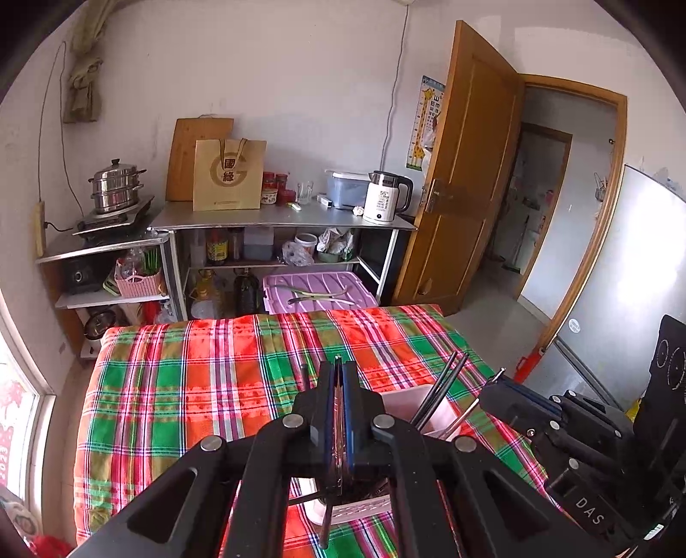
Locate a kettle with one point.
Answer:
[383,197]

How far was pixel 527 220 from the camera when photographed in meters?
3.11

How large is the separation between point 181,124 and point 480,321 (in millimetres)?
2512

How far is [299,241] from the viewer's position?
1410 mm

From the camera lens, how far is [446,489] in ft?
0.20

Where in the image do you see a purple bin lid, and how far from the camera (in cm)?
(329, 281), 144.4 cm

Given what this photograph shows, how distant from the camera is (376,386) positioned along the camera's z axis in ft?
1.39

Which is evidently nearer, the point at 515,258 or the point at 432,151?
the point at 432,151

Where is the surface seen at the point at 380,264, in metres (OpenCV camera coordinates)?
(0.215, -0.193, 1.395)

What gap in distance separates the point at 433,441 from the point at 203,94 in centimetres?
151.6

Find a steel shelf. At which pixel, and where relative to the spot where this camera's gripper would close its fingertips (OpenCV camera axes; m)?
[279, 219], offset (-0.247, -0.366, 0.894)

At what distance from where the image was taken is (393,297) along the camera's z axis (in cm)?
151.5

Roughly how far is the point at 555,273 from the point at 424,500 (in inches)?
117.48

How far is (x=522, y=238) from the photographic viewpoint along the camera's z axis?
3241 millimetres

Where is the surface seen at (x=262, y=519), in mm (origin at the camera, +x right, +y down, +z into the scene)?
(-17, 49, 42)

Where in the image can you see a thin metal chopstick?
[324,532]

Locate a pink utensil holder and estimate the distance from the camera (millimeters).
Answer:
(407, 397), 258 millimeters

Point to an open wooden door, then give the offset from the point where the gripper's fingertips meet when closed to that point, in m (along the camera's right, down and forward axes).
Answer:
(463,171), offset (0.668, -0.731, 1.062)

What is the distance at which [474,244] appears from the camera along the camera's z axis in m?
1.62

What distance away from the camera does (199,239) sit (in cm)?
116.4

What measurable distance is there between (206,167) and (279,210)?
39.6 centimetres

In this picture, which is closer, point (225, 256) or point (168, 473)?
point (168, 473)

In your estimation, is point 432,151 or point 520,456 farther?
point 432,151
